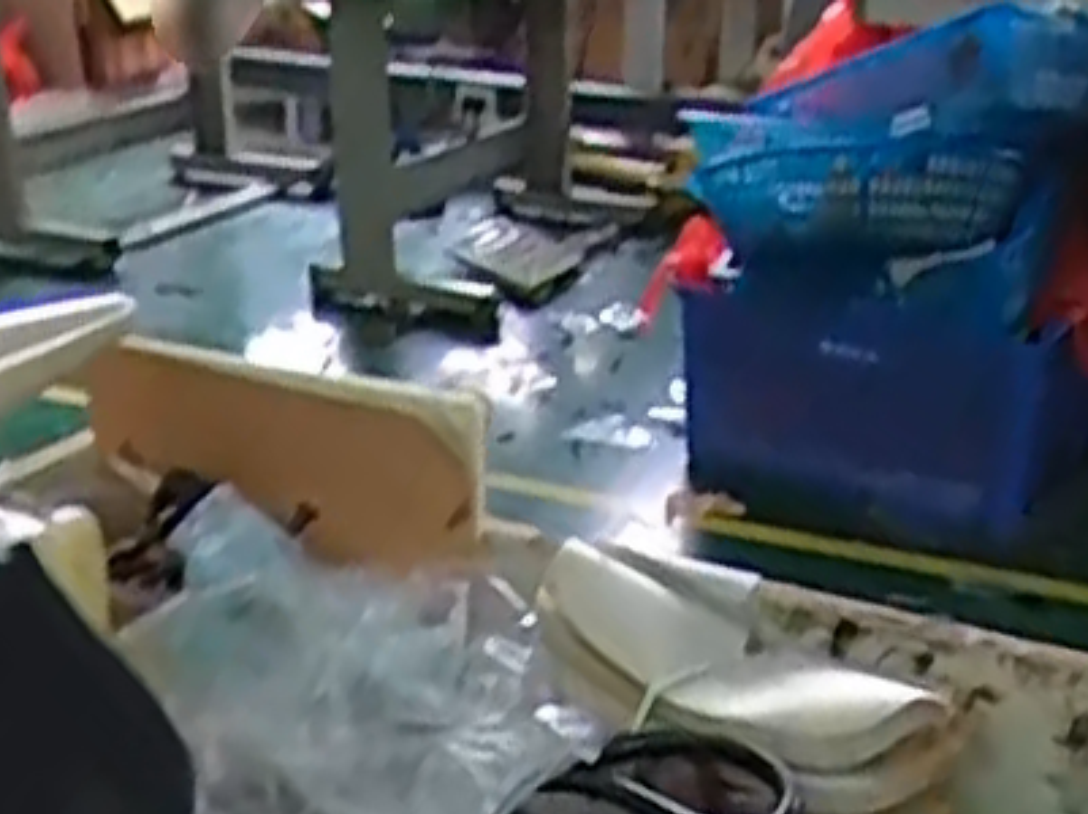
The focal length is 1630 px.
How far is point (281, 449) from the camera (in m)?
0.699
